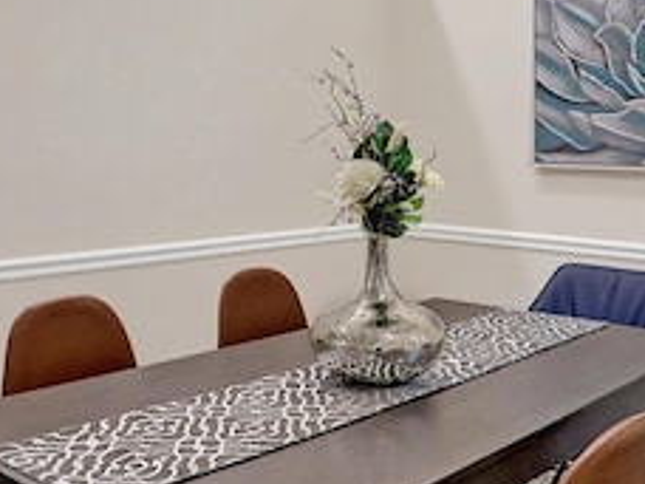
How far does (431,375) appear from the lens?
2.21m

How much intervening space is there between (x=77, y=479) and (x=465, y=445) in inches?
27.4

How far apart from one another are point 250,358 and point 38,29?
1.46m

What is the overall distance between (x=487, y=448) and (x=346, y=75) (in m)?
2.83

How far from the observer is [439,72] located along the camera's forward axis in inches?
170

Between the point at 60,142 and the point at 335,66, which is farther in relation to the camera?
the point at 335,66

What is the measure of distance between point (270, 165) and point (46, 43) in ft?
3.94

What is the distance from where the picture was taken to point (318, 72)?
419 centimetres

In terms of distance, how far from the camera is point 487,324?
2.76 metres

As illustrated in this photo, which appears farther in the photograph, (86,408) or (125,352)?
(125,352)

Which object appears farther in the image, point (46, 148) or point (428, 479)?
point (46, 148)

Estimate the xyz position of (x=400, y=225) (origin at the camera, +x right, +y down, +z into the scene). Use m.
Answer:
(0.18, -0.04, 2.08)

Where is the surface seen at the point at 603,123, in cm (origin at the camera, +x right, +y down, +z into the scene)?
(116, -49, 374)

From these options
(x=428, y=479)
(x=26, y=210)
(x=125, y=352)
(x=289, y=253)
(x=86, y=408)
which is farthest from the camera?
(x=289, y=253)

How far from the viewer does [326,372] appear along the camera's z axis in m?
2.25

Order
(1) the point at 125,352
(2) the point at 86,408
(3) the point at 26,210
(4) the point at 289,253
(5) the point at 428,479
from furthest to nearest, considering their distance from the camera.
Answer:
(4) the point at 289,253 > (3) the point at 26,210 > (1) the point at 125,352 > (2) the point at 86,408 > (5) the point at 428,479

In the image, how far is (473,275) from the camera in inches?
171

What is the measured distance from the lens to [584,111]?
3.79 metres

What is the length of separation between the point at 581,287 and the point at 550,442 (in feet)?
4.22

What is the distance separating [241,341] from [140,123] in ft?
3.43

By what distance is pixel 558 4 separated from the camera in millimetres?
3818

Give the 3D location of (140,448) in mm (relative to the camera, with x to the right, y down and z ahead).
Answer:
(-333, 372, 1732)

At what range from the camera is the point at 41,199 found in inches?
126
